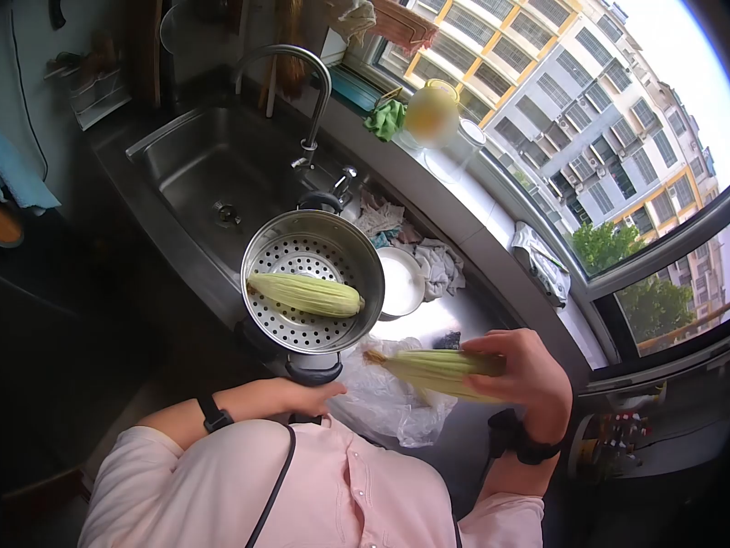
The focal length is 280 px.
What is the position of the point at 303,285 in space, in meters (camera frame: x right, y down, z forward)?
(-0.101, 0.019, 0.457)

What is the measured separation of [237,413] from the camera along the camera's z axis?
0.300 metres

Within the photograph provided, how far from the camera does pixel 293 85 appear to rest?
587 mm

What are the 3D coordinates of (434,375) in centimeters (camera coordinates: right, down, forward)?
(8.9, 12.7, 33.4)

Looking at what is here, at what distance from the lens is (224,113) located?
0.807m

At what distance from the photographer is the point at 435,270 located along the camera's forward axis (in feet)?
2.349

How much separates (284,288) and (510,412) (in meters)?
0.385

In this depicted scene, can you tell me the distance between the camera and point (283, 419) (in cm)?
34.5

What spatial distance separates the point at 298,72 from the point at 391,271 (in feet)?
1.847

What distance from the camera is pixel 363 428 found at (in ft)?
1.826

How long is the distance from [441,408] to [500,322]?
0.409 m

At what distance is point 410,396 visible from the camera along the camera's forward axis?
580mm

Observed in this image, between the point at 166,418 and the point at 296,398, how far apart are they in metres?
0.184

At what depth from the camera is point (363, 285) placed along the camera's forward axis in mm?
541

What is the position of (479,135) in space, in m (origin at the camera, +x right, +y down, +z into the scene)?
(0.278, -0.317, 0.566)

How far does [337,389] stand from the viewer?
443mm
